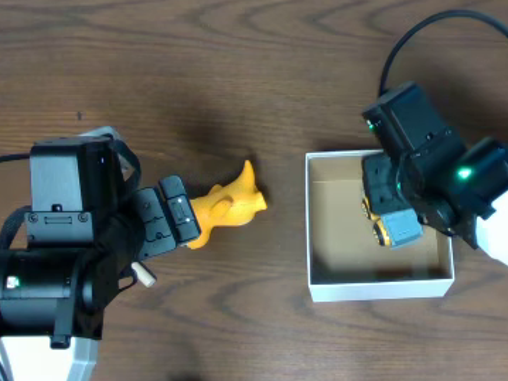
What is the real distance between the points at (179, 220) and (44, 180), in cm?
17.1
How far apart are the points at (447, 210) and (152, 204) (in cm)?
27.5
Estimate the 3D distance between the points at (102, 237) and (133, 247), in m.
0.059
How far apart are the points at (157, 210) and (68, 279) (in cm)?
18.1
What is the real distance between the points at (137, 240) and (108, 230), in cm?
5.5
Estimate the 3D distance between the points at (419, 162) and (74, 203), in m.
0.288
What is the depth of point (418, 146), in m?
0.575
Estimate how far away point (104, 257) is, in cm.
47.3
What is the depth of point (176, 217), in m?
0.631
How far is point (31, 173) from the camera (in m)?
0.474
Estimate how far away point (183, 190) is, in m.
0.632
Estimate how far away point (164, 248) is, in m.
0.616
